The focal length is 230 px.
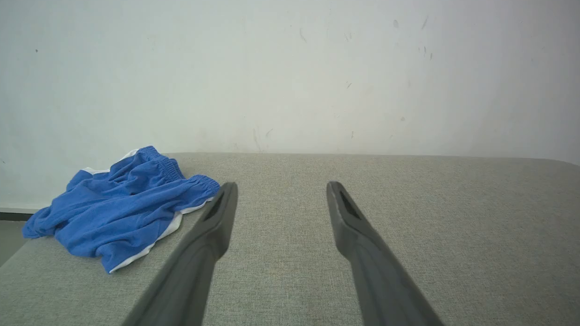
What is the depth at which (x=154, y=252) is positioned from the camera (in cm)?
26.9

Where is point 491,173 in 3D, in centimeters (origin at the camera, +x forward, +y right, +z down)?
(42.7, 38.0, 2.0)

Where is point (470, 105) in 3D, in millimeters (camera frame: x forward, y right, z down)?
(572, 457, -147)

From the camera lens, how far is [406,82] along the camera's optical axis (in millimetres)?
548

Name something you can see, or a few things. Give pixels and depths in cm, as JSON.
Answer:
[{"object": "shorts", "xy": [119, 215], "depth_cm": 26.6}]

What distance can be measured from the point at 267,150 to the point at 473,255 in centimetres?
49.7

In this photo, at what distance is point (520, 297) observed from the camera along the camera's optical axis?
221 mm

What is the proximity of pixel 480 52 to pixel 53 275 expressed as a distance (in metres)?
0.839

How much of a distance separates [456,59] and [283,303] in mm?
615

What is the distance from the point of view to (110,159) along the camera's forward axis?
68.4cm

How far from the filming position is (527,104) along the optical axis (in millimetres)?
566

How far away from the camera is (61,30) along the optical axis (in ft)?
1.634

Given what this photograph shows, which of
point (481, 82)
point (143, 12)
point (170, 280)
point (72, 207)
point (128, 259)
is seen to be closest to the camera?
point (170, 280)

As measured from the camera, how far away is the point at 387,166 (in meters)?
0.440

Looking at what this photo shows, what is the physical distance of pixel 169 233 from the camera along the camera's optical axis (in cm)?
28.7

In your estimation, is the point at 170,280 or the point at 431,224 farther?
the point at 431,224

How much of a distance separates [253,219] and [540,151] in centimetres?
84.8

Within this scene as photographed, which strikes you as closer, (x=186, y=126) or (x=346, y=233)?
(x=346, y=233)
